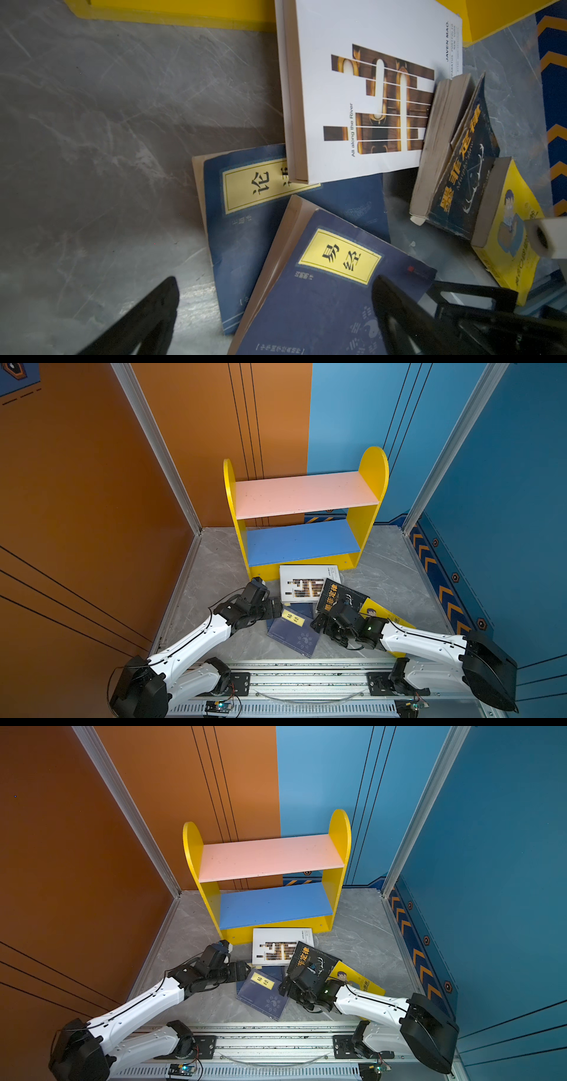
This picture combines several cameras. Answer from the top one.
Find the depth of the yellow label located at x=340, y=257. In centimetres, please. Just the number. 17.6
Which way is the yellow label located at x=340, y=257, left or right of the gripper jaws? right
